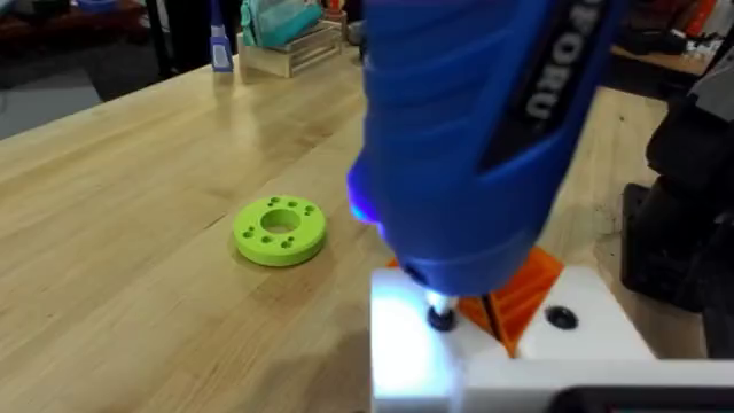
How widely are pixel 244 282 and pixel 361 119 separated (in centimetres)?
35.6

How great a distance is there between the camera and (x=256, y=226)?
0.40 meters

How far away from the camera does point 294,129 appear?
1.968 ft

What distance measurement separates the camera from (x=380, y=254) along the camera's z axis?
16.29 inches

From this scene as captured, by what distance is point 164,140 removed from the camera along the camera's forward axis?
547 mm

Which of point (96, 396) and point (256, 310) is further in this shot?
point (256, 310)

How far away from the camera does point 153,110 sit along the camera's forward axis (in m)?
0.61

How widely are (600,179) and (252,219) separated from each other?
0.46m

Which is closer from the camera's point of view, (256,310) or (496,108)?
(496,108)

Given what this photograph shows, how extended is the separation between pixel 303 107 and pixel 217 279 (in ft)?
1.21

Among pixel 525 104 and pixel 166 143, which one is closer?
pixel 525 104

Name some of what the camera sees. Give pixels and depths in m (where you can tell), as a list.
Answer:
- screw (439,317)
- disc (280,231): 0.420 m
- orange wedge (525,288)

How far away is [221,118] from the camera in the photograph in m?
0.61

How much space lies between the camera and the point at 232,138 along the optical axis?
565mm

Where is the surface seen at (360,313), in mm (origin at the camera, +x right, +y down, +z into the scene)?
(-3, 87, 354)

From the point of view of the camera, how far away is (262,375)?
303mm

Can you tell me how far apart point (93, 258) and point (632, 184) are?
0.61 meters

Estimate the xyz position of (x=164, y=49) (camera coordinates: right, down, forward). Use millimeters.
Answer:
(-1209, -976, 2536)
